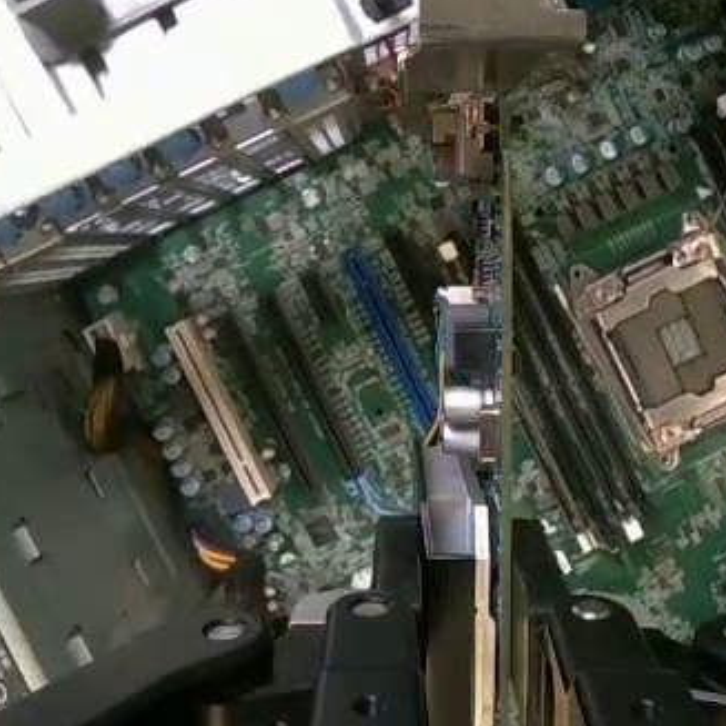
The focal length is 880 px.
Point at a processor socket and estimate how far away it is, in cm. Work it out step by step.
Location: (667, 323)
Edge pixels: (639, 261), (714, 424)
Apparent size = √((714 - 639)² + (424 - 261)²) = 179 px
True size ≈ 8.0 cm
Depth = focal length · true size / apparent size = 880 · 8.0 / 179 = 39.3 cm
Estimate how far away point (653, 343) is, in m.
0.389
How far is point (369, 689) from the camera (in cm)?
9.2
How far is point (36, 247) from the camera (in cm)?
27.8
